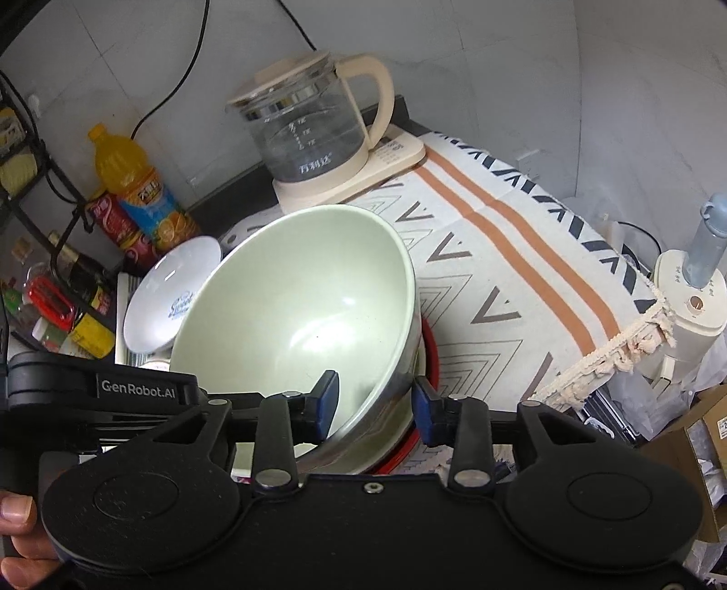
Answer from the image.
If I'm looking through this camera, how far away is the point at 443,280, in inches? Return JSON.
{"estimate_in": 12.6}
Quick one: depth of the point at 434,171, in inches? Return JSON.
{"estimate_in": 17.1}
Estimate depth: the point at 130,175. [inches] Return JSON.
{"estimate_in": 14.8}
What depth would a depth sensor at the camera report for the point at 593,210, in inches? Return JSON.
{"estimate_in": 31.7}
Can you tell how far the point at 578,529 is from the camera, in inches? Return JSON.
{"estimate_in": 1.5}
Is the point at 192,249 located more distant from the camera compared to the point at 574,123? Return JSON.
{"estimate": false}
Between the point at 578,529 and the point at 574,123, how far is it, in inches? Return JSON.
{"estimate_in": 40.4}
